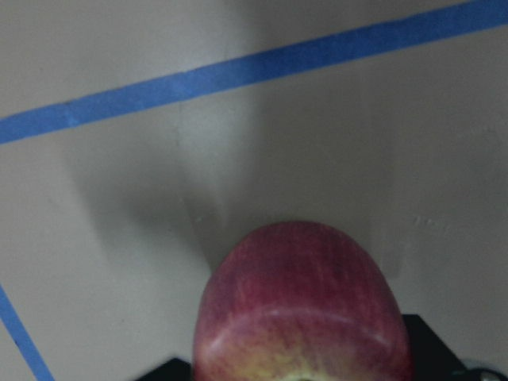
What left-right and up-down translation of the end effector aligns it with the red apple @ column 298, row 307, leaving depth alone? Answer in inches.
0.0 inches right / 1.1 inches up
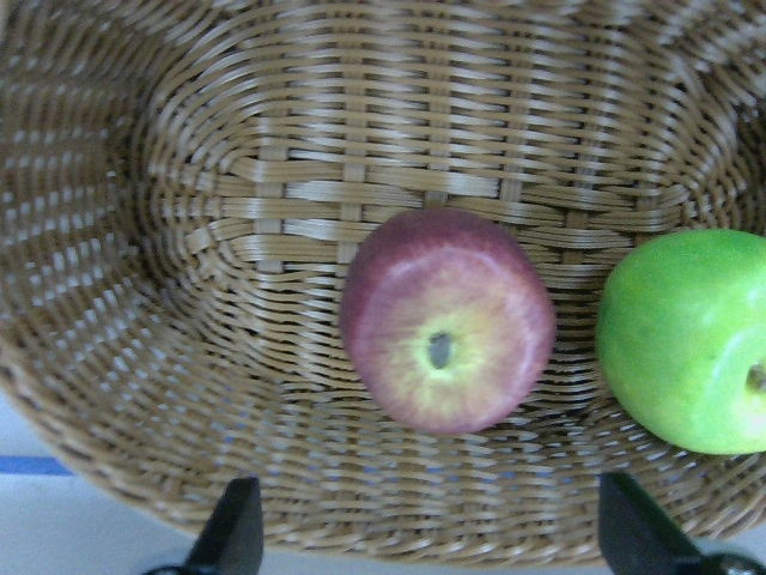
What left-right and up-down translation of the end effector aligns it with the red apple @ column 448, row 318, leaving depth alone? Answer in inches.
0.3 inches right / 1.8 inches up
